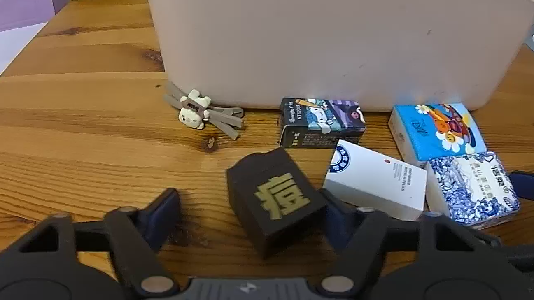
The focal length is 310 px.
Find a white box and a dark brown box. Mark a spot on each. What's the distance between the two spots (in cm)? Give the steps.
White box: at (367, 178), depth ~ 16.0 cm
Dark brown box: at (273, 201), depth ~ 13.0 cm
Gap in the image plane ~ 5.5 cm
Depth gap = 16.0 - 13.0 = 3.0 cm
Straight-line distance = sqrt(gap in the image plane**2 + depth gap**2) = sqrt(5.5**2 + 3.0**2) = 6.3 cm
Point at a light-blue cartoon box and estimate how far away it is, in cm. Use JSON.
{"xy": [433, 130], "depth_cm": 17.6}
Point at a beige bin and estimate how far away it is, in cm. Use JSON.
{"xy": [271, 3], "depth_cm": 14.4}
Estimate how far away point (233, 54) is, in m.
0.170
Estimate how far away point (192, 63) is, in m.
0.179
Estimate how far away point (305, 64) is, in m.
0.173
